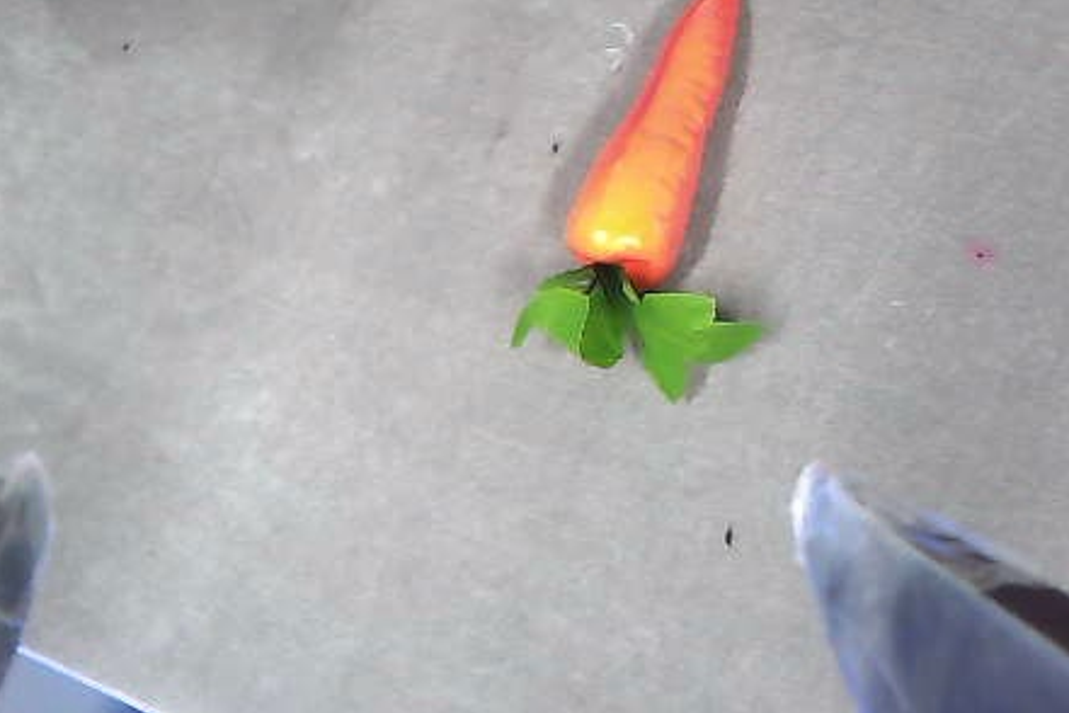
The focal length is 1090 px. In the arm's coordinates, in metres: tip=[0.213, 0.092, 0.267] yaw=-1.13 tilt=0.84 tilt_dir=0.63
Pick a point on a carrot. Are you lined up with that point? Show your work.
Carrot: at (665, 141)
Going straight down, the gripper lands at: (588, 700)
Offset right in the image ≈ 0.042 m
Offset up in the image ≈ 0.186 m
Image right, in the arm's axes = (cos(yaw), sin(yaw)) = (cos(-1.13), sin(-1.13)) = (0.427, -0.904)
Image up, in the arm's axes = (-sin(yaw), cos(yaw)) = (0.904, 0.427)
Move = offset right × image right + offset up × image up = 0.042 × (0.427, -0.904) + 0.186 × (0.904, 0.427) = (0.186, 0.041) m
Goal = tip + move = (0.213, 0.092) + (0.186, 0.041) = (0.399, 0.133) m
Length of the move = √(0.186² + 0.041²) = 0.190 m
Lined up (within 0.02 m)? 0.190 ≥ 0.02, so no
